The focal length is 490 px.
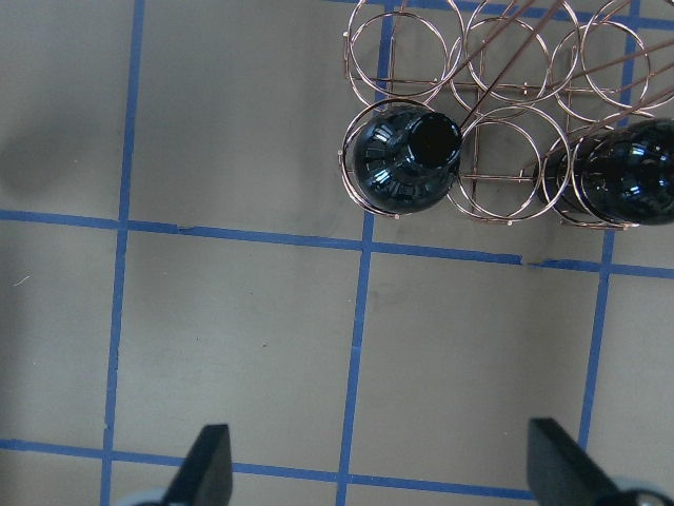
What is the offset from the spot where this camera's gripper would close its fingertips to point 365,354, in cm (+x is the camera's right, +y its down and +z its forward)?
(1.2, 4.6, 33.2)

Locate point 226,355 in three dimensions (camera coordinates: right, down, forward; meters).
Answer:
(-0.118, 0.107, 0.494)

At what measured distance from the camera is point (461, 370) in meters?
0.49

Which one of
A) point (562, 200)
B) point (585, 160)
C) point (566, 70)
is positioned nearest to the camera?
point (585, 160)

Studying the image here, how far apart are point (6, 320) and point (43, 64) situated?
0.26 m

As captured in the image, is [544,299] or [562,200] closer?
[562,200]

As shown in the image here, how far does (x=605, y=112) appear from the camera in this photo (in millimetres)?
472

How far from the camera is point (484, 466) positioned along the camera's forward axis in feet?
1.63

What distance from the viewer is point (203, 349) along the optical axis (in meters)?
0.49

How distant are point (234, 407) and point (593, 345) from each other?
368mm

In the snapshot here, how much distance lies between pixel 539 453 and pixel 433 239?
35.4cm

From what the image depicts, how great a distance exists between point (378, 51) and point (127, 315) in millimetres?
363

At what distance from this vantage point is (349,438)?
49.7 cm

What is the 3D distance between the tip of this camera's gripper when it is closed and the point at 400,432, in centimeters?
36.2

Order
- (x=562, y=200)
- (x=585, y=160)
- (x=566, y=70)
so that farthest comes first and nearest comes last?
(x=566, y=70), (x=562, y=200), (x=585, y=160)

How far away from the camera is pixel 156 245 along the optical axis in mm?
489

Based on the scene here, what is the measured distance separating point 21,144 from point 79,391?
25.6 centimetres

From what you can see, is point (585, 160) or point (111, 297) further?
point (111, 297)

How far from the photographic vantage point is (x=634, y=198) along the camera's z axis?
318 mm

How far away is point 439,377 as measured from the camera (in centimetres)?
49.1

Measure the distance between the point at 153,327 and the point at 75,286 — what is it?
89mm

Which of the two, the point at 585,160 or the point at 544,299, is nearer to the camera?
the point at 585,160

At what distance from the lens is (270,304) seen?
0.49 metres

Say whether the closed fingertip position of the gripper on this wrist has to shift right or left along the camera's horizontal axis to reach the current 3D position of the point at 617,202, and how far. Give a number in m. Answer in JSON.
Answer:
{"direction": "right", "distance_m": 0.174}

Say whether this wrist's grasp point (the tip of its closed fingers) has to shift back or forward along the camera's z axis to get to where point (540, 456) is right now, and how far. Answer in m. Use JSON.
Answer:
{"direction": "back", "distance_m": 0.024}

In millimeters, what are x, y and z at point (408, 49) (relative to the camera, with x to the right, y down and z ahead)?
(63, -195, 472)

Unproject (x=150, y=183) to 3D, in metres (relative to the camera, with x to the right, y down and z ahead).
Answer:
(-0.193, -0.066, 0.485)
